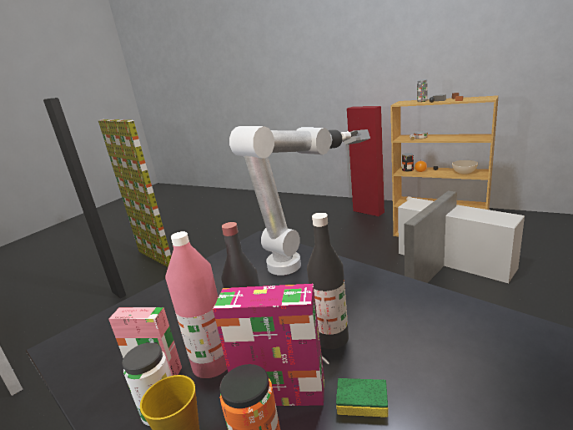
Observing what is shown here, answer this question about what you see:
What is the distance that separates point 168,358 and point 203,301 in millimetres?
157

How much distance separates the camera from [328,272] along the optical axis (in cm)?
74.9

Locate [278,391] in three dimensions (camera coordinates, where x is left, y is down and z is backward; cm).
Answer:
(1.5, 32.3, -68.6)

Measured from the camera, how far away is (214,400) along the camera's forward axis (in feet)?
2.41

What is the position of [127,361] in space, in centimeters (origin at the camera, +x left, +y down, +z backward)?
(27.8, 25.7, -66.6)

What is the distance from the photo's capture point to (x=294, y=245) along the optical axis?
1.13 meters

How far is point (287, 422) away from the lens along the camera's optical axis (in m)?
0.67

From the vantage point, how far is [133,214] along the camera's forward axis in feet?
8.95

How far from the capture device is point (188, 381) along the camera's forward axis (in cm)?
66.4

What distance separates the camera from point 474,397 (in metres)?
0.66

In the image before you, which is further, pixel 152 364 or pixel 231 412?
pixel 152 364

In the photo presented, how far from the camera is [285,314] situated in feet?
2.02

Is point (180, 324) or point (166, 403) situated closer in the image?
point (166, 403)

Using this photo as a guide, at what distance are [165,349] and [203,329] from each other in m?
0.10

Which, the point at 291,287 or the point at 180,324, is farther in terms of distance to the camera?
the point at 180,324

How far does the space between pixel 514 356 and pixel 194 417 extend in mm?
615

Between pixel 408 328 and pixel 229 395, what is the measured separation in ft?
1.52
